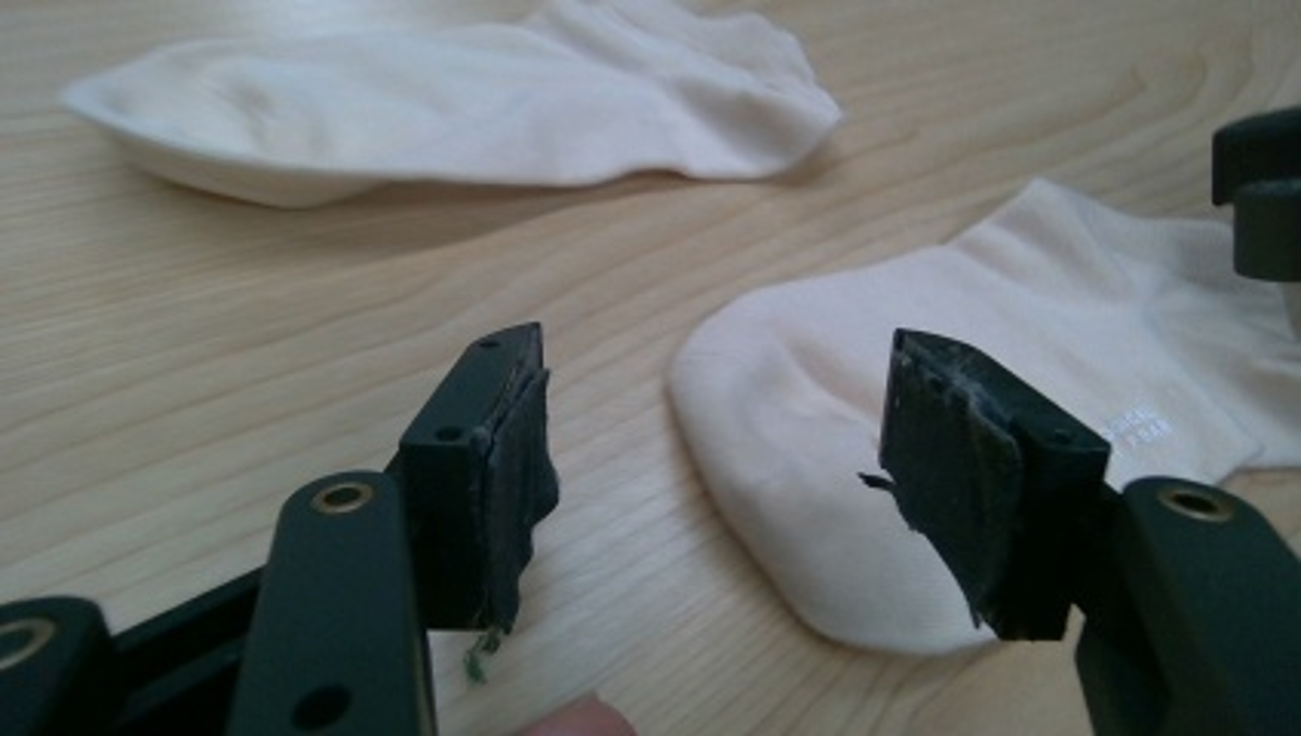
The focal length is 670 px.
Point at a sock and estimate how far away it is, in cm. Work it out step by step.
Pixel: (572, 99)
Opposite edges: (98, 123), (811, 79)
Span in the image = √((811 - 98)² + (123 - 79)²) = 714 px
True span ≈ 18.0 cm
Distance = focal length × true span / span in the image = 670 × 18.0 / 714 = 16.9 cm
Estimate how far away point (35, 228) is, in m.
0.135
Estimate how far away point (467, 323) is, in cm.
14.0
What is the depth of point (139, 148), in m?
0.132
